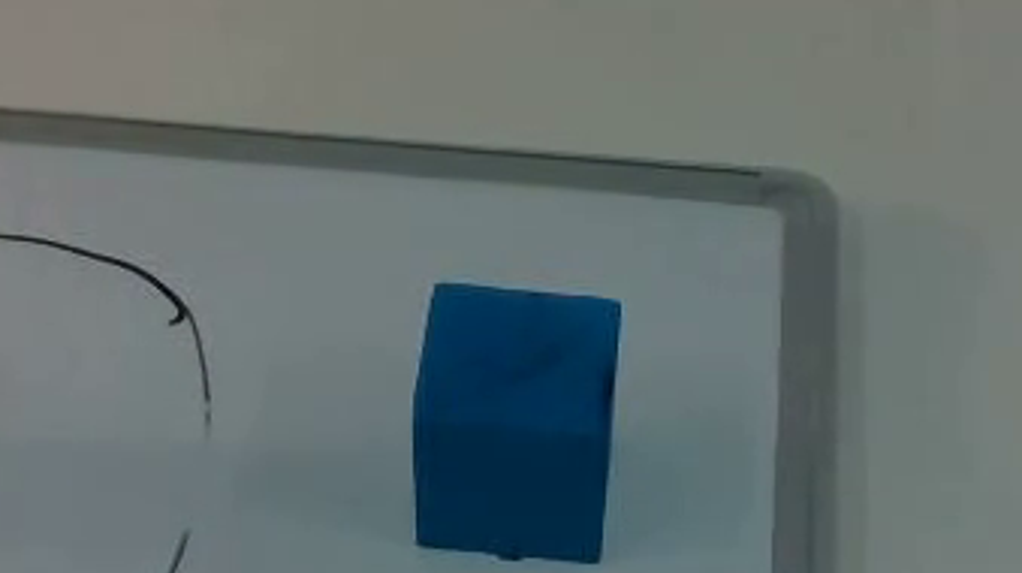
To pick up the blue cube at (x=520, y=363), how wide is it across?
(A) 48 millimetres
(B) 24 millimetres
(A) 48 millimetres
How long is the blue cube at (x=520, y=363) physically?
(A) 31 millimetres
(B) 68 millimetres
(B) 68 millimetres
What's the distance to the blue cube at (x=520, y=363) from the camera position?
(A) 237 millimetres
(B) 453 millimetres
(B) 453 millimetres
